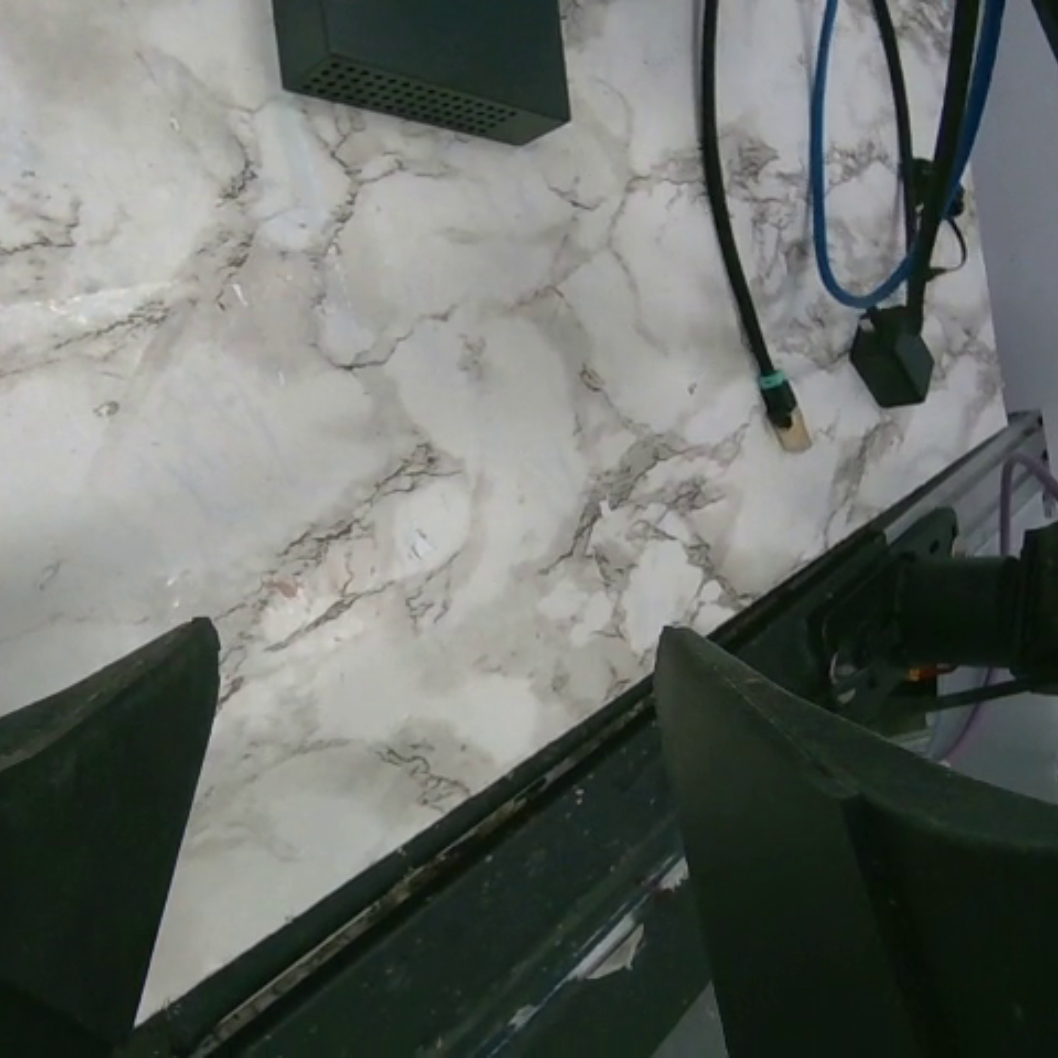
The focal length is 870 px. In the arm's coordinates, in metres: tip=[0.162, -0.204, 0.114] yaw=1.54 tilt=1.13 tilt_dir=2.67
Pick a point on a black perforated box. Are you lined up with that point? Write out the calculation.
Black perforated box: pixel (474, 67)
Going straight down, the gripper lands at: (185, 635)
Offset right in the picture: about 0.075 m
Offset up in the picture: about 0.174 m
Picture right, in the arm's axes = (cos(yaw), sin(yaw)) = (cos(1.54), sin(1.54)) = (0.031, 1.000)
Picture up, in the arm's axes = (-sin(yaw), cos(yaw)) = (-1.000, 0.031)
Move = offset right * picture right + offset up * picture up = 0.075 * (0.031, 1.000) + 0.174 * (-1.000, 0.031) = (-0.172, 0.080) m
New position = tip + move = (0.162, -0.204) + (-0.172, 0.080) = (-0.010, -0.124) m
Distance to move = sqrt((-0.172)^2 + 0.080^2) = 0.190 m
Lined up (within 0.02 m)? 0.190 >= 0.02, so no
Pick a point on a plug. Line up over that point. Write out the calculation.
Plug: pixel (891, 358)
Going straight down, the gripper lands at: (185, 635)
Offset right in the picture: about 0.394 m
Offset up in the picture: about 0.145 m
Picture right, in the arm's axes = (cos(yaw), sin(yaw)) = (cos(1.54), sin(1.54)) = (0.031, 1.000)
Picture up, in the arm's axes = (-sin(yaw), cos(yaw)) = (-1.000, 0.031)
Move = offset right * picture right + offset up * picture up = 0.394 * (0.031, 1.000) + 0.145 * (-1.000, 0.031) = (-0.133, 0.398) m
New position = tip + move = (0.162, -0.204) + (-0.133, 0.398) = (0.029, 0.194) m
Distance to move = sqrt((-0.133)^2 + 0.398^2) = 0.420 m
Already lined up (within 0.02 m)? 0.420 >= 0.02, so no
